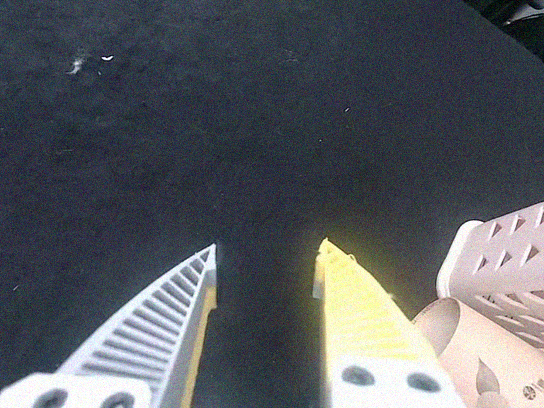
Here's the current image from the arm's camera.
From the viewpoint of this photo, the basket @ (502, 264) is 203 millimetres away.
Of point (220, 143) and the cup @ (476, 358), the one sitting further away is point (220, 143).
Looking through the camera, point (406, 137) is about 267 millimetres away.
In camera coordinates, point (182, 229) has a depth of 207 millimetres.
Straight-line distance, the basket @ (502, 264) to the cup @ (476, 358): 61 millimetres.
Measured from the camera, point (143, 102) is 222 millimetres away.
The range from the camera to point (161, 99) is 226 millimetres.
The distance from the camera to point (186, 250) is 205 millimetres.
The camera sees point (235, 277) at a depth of 207 millimetres.
